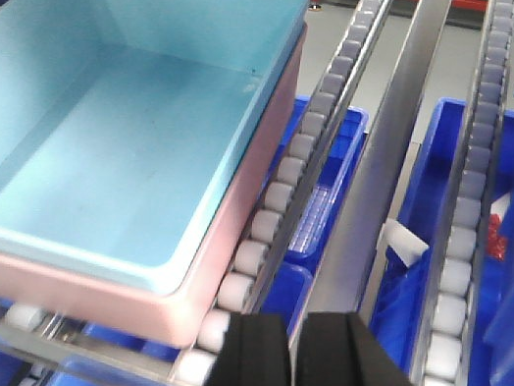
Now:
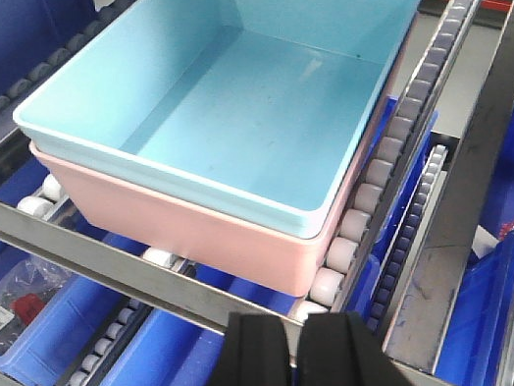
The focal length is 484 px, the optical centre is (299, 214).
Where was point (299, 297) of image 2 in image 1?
[185, 346]
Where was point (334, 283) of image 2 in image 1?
[224, 327]
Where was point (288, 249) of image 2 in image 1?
[151, 306]
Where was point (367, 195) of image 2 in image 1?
[262, 224]
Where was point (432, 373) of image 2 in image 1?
out of view
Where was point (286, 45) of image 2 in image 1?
[175, 61]
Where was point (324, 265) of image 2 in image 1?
[216, 306]
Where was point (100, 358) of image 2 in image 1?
out of view
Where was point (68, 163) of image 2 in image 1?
out of view
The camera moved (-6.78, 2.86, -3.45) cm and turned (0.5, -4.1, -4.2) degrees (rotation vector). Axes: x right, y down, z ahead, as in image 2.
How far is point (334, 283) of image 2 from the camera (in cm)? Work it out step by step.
In image 1: (224, 327)
Lens distortion: small
Corrected for the turn = (224, 327) rotated by (-0.5, 4.1, 4.2) degrees = (251, 326)
Parallax in x = 251 - 334 = -83 px
Pixels from centre = 251 - 299 = -48 px
Depth = (focal length · move right - pixels from centre · move ahead) / parallax = (484 · (-6.78) - (-48) · (-3.45)) / (-83) = (-3281.52 - 165.6) / (-83) = -3447.12 / (-83) = 41.5 cm
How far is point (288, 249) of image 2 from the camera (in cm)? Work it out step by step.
In image 1: (151, 306)
Lens distortion: small
Corrected for the turn = (151, 306) rotated by (-0.5, 4.1, 4.2) degrees = (182, 299)
Parallax in x = 182 - 288 = -106 px
Pixels from centre = 182 - 299 = -117 px
Depth = (focal length · move right - pixels from centre · move ahead) / parallax = (484 · (-6.78) - (-117) · (-3.45)) / (-106) = (-3281.52 - 403.65) / (-106) = -3685.17 / (-106) = 34.8 cm
